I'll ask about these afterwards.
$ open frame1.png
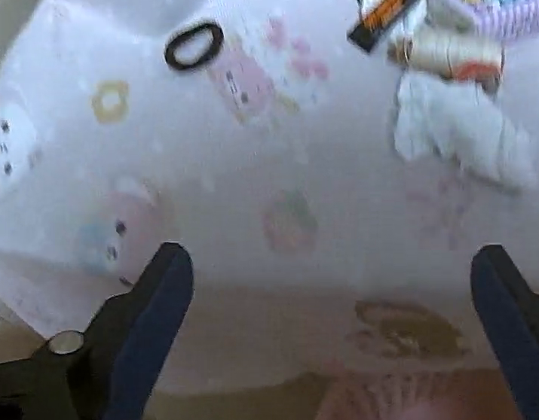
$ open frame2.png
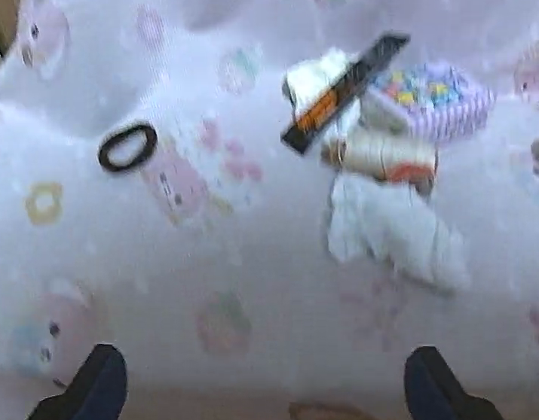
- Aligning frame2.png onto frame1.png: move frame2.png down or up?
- Up
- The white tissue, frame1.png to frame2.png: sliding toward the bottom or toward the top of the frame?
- Toward the bottom
